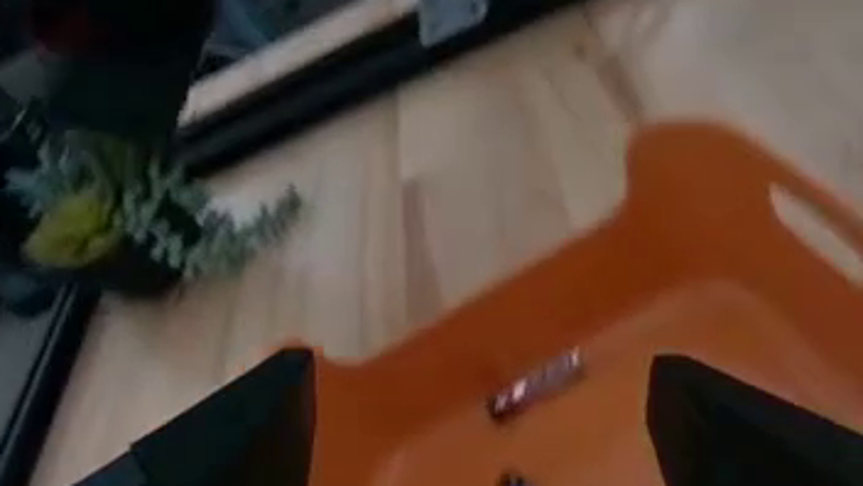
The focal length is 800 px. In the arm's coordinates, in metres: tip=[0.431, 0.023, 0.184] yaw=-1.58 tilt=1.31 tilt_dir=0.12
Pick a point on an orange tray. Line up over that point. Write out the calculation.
Orange tray: pixel (660, 423)
Going straight down, the gripper lands: below the picture
Error right in the picture ~ 0.021 m
Error up in the picture ~ -0.008 m (measured parallel to the ground, though from here the point appears above the landing spot)
Picture right, in the arm's axes = (cos(yaw), sin(yaw)) = (cos(-1.58), sin(-1.58)) = (-0.009, -1.000)
Picture up, in the arm's axes = (-sin(yaw), cos(yaw)) = (1.000, -0.009)
Move = error right * picture right + error up * picture up = 0.021 * (-0.009, -1.000) + (-0.008) * (1.000, -0.009) = (-0.008, -0.021) m
New position = tip + move = (0.431, 0.023) + (-0.008, -0.021) = (0.423, 0.002) m
Distance to move = sqrt((-0.008)**2 + (-0.021)**2) = 0.022 m
Already lined up (within 0.02 m)? 0.022 >= 0.02, so no
